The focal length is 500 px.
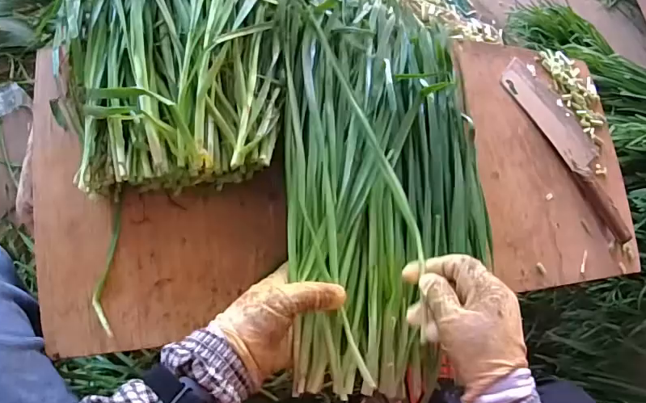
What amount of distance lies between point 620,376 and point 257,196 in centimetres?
77.7

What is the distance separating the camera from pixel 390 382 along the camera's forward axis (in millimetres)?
436

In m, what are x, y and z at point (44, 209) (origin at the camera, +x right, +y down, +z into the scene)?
(-0.265, -0.002, 0.423)

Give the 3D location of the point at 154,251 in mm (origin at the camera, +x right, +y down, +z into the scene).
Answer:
(-155, 44, 440)

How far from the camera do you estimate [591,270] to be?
59.6cm

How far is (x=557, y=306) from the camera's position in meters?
0.936

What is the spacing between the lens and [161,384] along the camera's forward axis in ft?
1.079

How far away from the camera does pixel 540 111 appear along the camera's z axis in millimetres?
639

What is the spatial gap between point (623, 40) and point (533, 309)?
1.215 metres

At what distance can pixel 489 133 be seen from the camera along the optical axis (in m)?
0.606

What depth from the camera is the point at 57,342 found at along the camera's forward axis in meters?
0.390

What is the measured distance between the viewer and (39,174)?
1.431 feet

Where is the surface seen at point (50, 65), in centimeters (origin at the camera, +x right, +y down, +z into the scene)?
(-28.1, -15.9, 45.9)

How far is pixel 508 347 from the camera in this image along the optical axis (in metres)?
0.333
